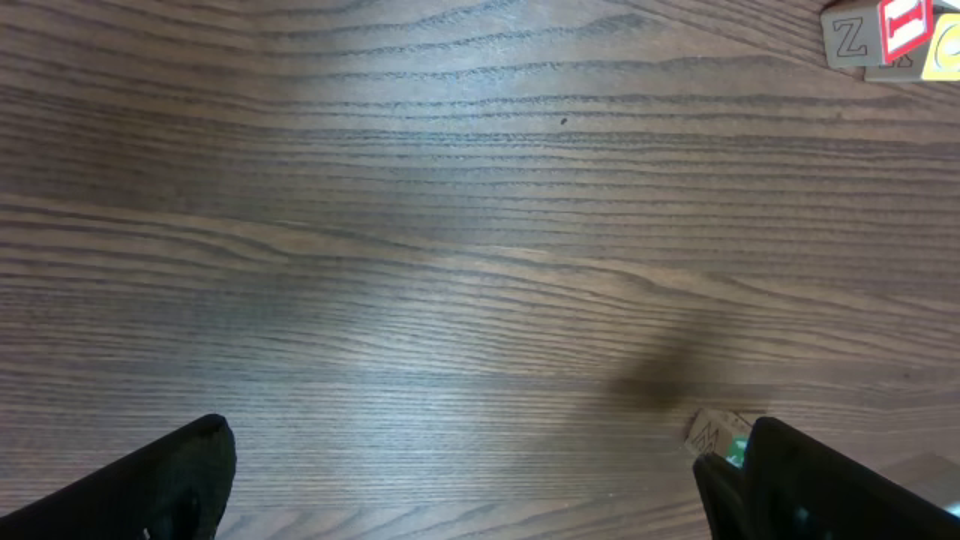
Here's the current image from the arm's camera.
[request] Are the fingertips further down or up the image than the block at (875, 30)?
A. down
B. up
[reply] A
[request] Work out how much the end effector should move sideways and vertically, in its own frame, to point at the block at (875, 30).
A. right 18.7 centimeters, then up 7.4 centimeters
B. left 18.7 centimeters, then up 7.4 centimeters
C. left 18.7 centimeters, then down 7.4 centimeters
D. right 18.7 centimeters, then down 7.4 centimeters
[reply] A
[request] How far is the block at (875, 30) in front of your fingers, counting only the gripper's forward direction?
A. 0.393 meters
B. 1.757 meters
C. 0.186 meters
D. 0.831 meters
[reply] C
